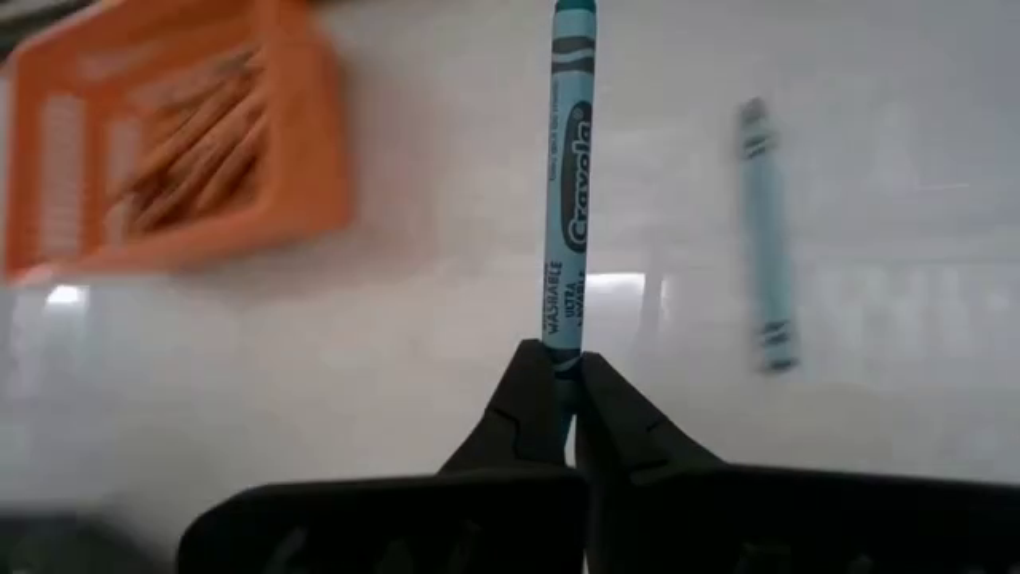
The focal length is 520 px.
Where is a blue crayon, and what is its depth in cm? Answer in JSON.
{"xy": [762, 190], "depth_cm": 17.8}
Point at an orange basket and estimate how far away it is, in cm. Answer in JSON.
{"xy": [86, 109], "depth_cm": 27.8}
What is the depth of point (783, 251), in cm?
17.3
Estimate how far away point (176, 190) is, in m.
0.256
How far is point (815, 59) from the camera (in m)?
0.178
